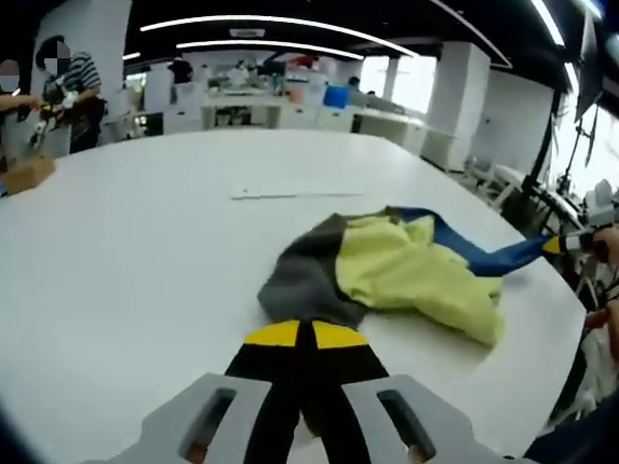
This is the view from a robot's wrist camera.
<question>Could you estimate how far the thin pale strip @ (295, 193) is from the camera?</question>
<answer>45.3 cm.</answer>
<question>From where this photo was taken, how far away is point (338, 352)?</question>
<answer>8.4 cm.</answer>
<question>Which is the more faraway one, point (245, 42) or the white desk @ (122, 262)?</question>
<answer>Point (245, 42).</answer>
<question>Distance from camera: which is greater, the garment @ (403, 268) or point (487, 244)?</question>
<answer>Point (487, 244).</answer>
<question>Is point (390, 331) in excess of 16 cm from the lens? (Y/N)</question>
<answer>Y.</answer>
